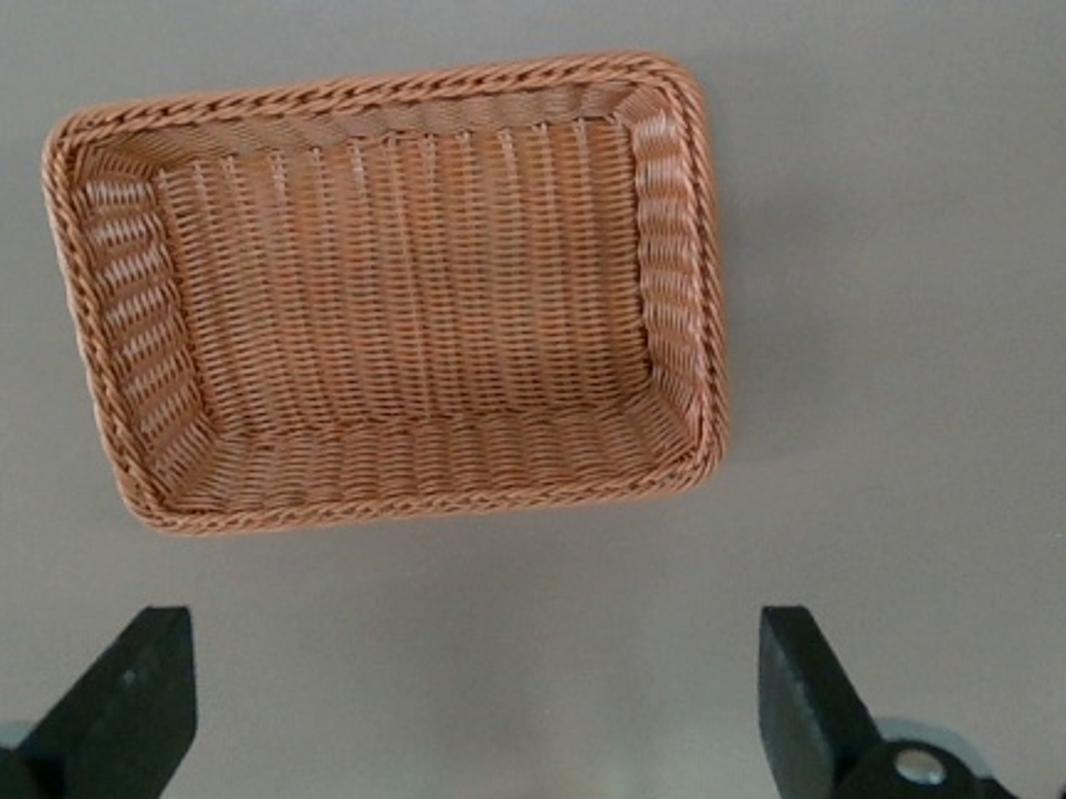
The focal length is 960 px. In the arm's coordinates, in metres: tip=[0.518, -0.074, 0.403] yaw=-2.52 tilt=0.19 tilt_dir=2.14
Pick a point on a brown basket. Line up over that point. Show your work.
Brown basket: at (424, 293)
Where the gripper would land: (527, 185)
Offset right in the image ≈ -0.063 m
Offset up in the image ≈ -0.063 m
Image right, in the arm's axes = (cos(yaw), sin(yaw)) = (cos(-2.52), sin(-2.52)) = (-0.813, -0.582)
Image up, in the arm's axes = (-sin(yaw), cos(yaw)) = (0.582, -0.813)
Move = offset right × image right + offset up × image up = -0.063 × (-0.813, -0.582) + (-0.063) × (0.582, -0.813) = (0.015, 0.088) m
Goal = tip + move = (0.518, -0.074) + (0.015, 0.088) = (0.533, 0.014) m
Distance to move = √(0.015² + 0.088²) = 0.089 m
Lined up before the move (within 0.02 m)? 0.089 ≥ 0.02, so no
